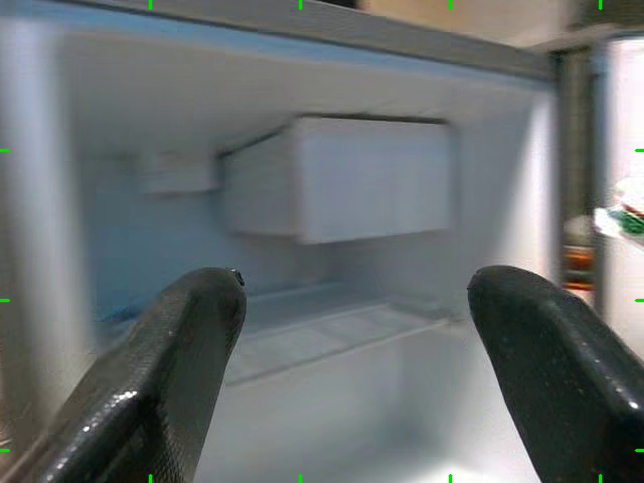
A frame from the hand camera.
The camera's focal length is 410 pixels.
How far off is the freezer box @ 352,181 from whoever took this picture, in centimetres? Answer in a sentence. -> It's 33.9cm away.
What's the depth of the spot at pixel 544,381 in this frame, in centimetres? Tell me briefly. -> Roughly 7.0cm.
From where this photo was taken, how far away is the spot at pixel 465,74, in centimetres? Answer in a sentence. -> Its depth is about 30.9cm.
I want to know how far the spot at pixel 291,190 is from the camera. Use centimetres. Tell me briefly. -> Roughly 34.0cm from the viewpoint.
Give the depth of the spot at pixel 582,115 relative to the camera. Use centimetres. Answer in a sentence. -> The depth is 31.4cm.
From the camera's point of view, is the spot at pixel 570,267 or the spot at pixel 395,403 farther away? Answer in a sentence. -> That's the spot at pixel 395,403.
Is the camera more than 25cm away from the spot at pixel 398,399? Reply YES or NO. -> YES
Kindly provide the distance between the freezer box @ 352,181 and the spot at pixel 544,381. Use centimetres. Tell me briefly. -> Estimated: 27.9cm.
